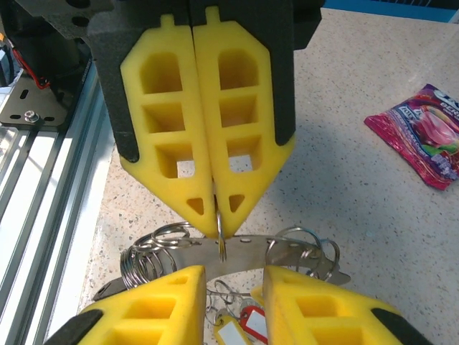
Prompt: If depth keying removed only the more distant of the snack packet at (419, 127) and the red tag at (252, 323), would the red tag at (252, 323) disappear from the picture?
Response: no

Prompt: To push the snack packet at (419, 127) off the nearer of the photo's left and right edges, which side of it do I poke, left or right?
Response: left

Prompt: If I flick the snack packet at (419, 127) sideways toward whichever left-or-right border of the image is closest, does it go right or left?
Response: right

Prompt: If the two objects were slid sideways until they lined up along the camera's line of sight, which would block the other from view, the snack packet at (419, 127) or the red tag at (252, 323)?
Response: the red tag

